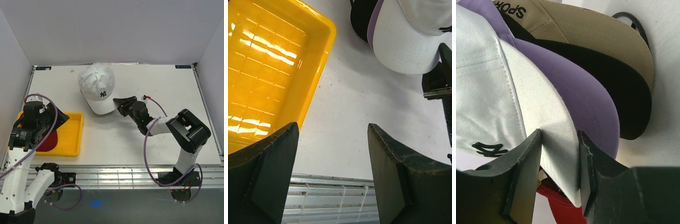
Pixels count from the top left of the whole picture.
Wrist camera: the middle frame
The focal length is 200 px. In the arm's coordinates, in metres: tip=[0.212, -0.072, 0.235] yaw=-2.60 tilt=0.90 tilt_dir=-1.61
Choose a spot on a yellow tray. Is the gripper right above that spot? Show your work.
Yellow tray: at (258, 83)
Where the gripper would land: (263, 97)
Offset right in the image ≈ -0.007 m
Offset up in the image ≈ 0.024 m
Image right, in the arm's axes = (cos(yaw), sin(yaw)) = (cos(-2.60), sin(-2.60)) = (-0.857, -0.516)
Image up, in the arm's axes = (-sin(yaw), cos(yaw)) = (0.516, -0.857)
Move = offset right * image right + offset up * image up = -0.007 * (-0.857, -0.516) + 0.024 * (0.516, -0.857) = (0.018, -0.017) m
Goal = tip + move = (0.212, -0.072) + (0.018, -0.017) = (0.230, -0.089) m
Distance to move = sqrt(0.018^2 + (-0.017)^2) = 0.025 m
Lined up (within 0.02 m)? 0.025 >= 0.02, so no
